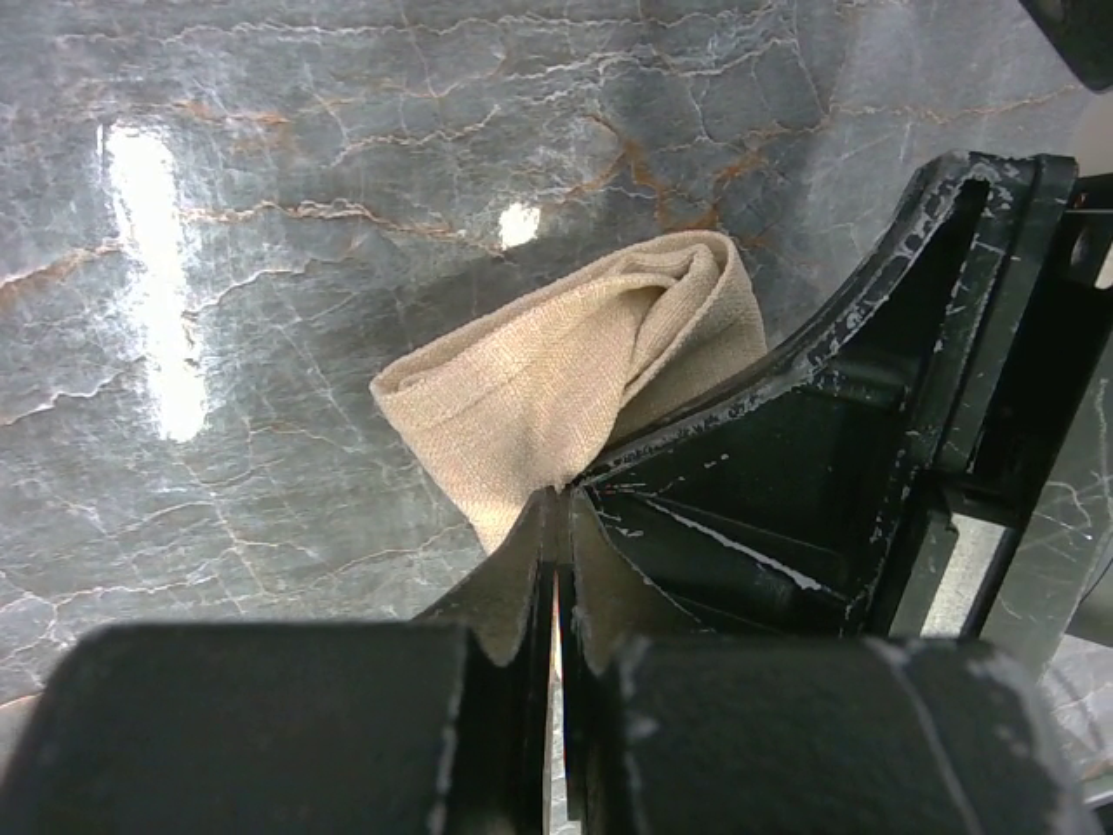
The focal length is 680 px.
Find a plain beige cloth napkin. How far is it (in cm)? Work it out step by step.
Position in the image: (508, 404)
Opposite edges: (426, 467), (732, 246)
Apparent size = √((732 − 426)² + (467 − 246)²) = 377 px
Actual size ≈ 8.0 cm
Distance from the camera = focal length × actual size / apparent size = 680 × 8.0 / 377 = 14.4 cm
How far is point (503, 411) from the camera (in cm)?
14.5
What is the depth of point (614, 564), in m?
0.102
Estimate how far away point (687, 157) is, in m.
0.158
